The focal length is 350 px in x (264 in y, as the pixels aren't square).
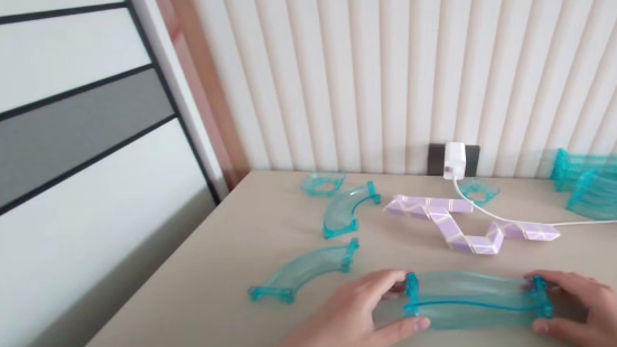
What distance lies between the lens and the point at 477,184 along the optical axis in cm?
56.8

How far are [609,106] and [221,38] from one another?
1.920 ft

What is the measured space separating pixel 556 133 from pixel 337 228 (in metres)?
0.386

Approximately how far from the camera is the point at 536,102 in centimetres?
44.1

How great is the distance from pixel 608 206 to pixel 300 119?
539mm

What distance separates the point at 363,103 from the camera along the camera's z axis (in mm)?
546

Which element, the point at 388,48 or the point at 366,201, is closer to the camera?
the point at 388,48

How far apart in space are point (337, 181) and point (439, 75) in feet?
0.970

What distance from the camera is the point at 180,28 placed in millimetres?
529

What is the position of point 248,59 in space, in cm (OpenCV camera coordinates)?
(-8.9, -21.3, 53.6)

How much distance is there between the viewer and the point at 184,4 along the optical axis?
491mm

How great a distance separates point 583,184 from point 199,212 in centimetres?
60.6

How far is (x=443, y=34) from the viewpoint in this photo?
0.401 metres

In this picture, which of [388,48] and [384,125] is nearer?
[388,48]

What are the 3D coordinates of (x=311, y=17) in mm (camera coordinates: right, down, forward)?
(-9, -262, 445)

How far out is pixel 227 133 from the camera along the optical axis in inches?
27.09

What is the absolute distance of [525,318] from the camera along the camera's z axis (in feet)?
1.236

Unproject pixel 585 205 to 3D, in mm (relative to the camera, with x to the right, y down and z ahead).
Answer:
(422, 90, 483)

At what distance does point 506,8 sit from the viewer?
0.340m

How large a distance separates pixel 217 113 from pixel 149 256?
10.35 inches
